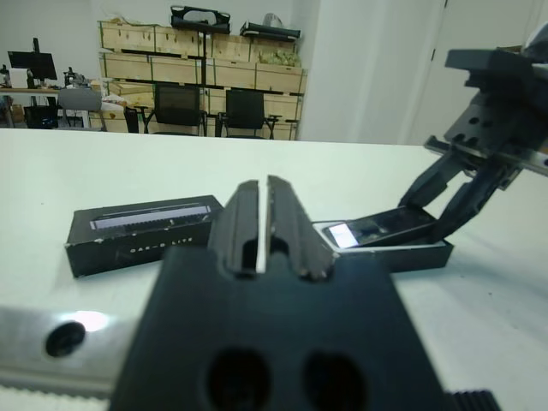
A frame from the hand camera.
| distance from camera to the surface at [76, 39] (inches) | 93.0 |
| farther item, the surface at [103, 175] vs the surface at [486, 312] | surface at [103, 175] |
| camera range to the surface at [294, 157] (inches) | 21.2 |
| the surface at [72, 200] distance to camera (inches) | 11.5 |
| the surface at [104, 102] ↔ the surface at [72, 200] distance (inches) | 67.8 |
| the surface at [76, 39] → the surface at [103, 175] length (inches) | 116.6 |
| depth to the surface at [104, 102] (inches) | 64.9 |
